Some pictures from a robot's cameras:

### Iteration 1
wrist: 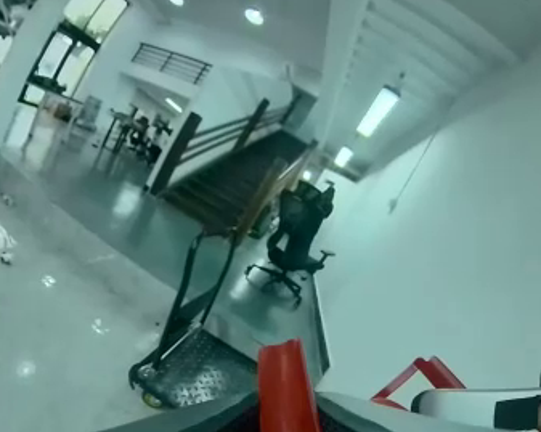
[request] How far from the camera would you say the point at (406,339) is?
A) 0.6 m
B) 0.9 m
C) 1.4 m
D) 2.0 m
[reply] B)
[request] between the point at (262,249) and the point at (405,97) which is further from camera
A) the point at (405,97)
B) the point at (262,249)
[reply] B)
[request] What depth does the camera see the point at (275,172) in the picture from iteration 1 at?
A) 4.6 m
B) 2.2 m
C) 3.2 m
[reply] C)
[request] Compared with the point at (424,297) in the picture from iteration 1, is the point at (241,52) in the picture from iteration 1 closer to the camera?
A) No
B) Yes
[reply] A)

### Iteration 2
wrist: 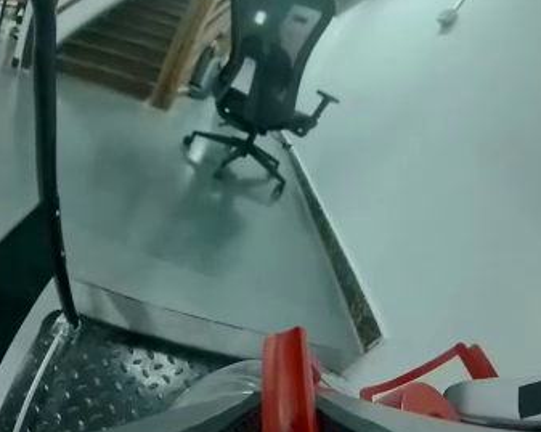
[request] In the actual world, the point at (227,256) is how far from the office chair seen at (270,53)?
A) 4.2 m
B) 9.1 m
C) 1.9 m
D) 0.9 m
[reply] D)
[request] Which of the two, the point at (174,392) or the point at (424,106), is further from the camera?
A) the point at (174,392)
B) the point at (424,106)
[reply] B)
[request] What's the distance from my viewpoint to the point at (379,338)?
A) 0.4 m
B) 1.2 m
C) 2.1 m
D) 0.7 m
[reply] D)
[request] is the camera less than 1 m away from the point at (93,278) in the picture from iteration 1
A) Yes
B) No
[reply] B)
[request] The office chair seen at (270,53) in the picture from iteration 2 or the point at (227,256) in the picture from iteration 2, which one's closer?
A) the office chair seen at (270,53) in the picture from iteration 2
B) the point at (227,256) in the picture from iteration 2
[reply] B)
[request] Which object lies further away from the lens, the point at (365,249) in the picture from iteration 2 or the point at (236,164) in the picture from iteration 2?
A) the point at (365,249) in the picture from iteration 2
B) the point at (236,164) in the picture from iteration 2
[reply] B)
